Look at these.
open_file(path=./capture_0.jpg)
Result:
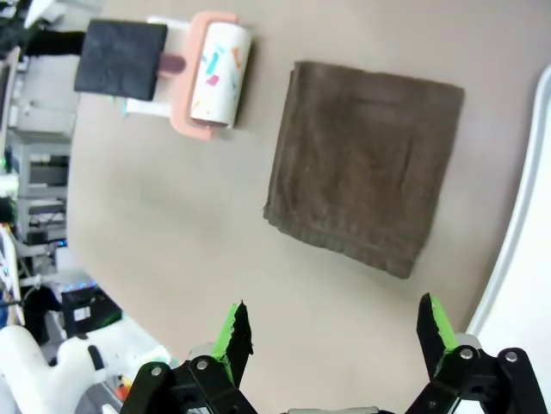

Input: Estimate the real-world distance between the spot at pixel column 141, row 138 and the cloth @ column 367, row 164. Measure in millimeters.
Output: 336 mm
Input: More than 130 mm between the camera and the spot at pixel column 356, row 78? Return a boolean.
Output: true
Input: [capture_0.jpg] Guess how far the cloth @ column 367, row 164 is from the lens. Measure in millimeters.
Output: 253 mm
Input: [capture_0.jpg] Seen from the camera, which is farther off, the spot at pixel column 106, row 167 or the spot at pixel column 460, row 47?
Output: the spot at pixel column 106, row 167
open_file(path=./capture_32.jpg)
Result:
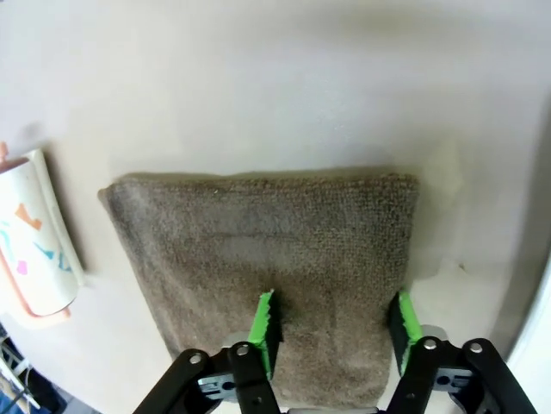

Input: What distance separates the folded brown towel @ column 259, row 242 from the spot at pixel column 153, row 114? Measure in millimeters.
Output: 79 mm
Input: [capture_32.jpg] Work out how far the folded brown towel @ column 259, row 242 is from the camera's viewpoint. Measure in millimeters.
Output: 140 mm
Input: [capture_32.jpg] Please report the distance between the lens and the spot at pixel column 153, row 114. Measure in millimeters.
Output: 139 mm
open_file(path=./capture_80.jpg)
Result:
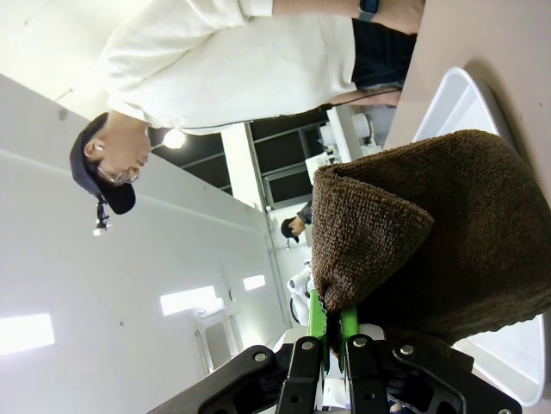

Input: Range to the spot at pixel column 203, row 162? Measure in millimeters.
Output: 5266 mm
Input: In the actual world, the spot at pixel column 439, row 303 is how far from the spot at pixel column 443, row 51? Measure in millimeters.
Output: 313 mm
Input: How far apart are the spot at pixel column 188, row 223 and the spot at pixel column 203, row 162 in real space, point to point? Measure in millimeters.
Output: 2217 mm
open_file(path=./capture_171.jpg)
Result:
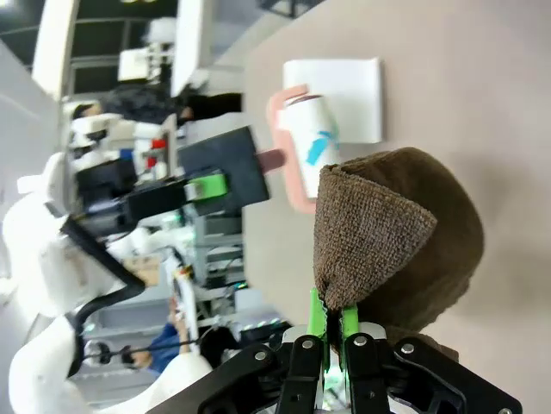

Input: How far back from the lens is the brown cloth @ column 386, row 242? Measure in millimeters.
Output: 101 mm
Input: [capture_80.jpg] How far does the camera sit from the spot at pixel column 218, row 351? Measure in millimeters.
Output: 3073 mm
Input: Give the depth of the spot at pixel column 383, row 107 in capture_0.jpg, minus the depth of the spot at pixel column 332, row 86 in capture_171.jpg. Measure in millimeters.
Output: -94 mm
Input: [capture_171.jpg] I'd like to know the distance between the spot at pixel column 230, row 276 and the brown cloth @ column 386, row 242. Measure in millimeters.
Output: 2156 mm
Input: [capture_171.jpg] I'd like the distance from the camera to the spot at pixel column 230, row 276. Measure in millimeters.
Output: 2192 mm
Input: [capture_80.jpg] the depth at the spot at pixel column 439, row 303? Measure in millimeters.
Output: 116 mm
